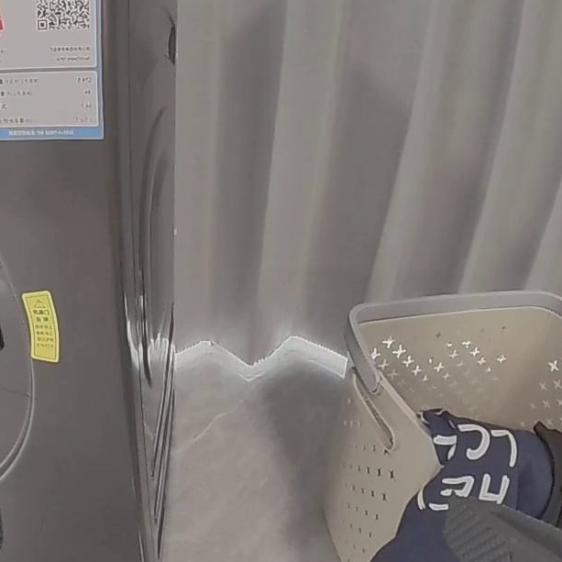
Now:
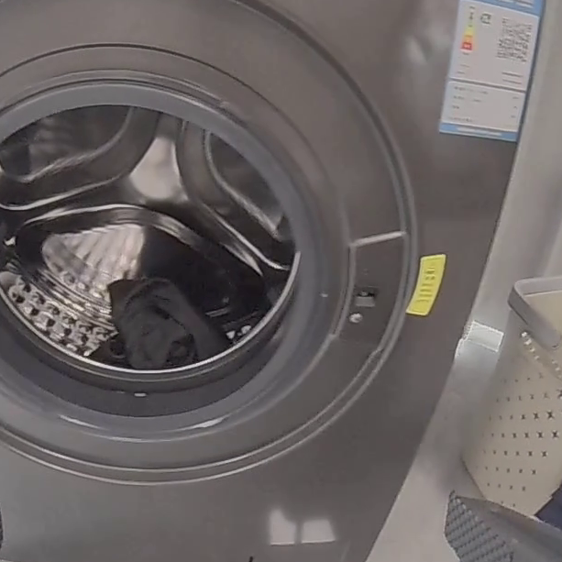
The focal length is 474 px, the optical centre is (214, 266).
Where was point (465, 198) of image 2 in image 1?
[48, 222]
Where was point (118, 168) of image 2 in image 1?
out of view
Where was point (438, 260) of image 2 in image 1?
[43, 297]
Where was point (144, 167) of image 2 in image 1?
out of view
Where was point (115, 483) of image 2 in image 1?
out of view
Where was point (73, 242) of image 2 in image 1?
out of view
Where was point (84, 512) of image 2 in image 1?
out of view
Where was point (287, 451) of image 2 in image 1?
out of view
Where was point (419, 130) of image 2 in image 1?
out of view
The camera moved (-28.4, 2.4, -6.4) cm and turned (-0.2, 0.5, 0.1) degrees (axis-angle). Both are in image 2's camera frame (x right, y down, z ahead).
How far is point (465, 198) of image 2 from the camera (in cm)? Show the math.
Match in image 1: (48, 222)
Lens distortion: too large to triangulate
Estimated depth: about 32.7 cm
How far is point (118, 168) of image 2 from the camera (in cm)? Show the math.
Match in image 1: out of view, so can't triangulate
Estimated depth: about 61.0 cm
